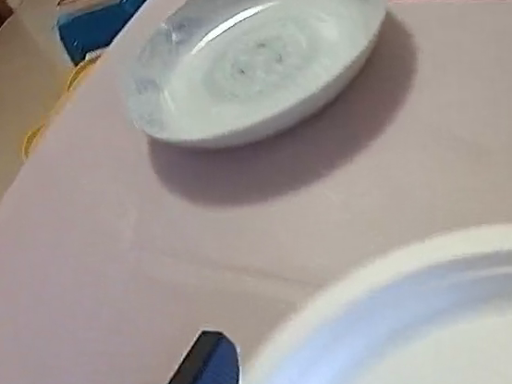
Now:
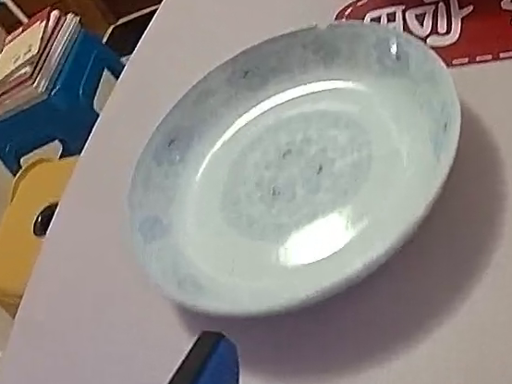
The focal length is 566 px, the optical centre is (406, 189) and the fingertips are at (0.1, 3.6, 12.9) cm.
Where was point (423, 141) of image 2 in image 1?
[355, 47]
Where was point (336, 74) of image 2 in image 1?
out of view
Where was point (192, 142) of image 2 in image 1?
[195, 29]
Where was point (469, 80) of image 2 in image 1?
[417, 9]
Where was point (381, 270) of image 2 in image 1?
[287, 132]
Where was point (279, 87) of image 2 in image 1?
out of view
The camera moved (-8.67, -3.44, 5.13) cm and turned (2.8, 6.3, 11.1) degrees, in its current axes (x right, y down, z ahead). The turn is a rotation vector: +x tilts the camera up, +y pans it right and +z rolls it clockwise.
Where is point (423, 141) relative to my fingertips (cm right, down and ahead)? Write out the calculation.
Same point in image 1: (355, 47)
Lens distortion: small
Without the rotation = (355, 47) rotated by (-2.8, -6.3, -11.1) degrees = (268, 92)
Parallax in x = 268 - 423 = -155 px
Pixels from centre = 268 - 406 = -138 px
Depth = (focal length × move right - pixels from centre × move ahead) / parallax = (566 × (-8.67) - (-138) × 5.13) / (-155) = (-4907.22 - (-707.94)) / (-155) = -4199.28 / (-155) = 27.1 cm
Right of the camera = (x - centre x) × depth / focal length = (423 - 406) × 27.1 / 566 = 0.8 cm
Down from the camera = (y - centre y) × depth / focal length = (141 - 189) × 27.1 / 566 = -2.3 cm
From the fingertips = (right, down, depth) - fingertips = (0.8, -2.3, 27.1) - (0.1, 3.6, 12.9) = (0.7, -5.9, 14.2) cm
Between the fingers? no
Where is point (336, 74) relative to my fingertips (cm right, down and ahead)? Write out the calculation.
Same point in image 1: out of view, so can't triangulate
Depth ≈ 31.6 cm
Right of the camera = (x - centre x) × depth / focal length = (336 - 406) × 31.6 / 566 = -3.9 cm
Down from the camera = (y - centre y) × depth / focal length = (74 - 189) × 31.6 / 566 = -6.4 cm
From the fingertips = (right, down, depth) - fingertips = (-3.9, -6.4, 31.6) - (0.1, 3.6, 12.9) = (-4.0, -10.0, 18.7) cm
Between the fingers? no
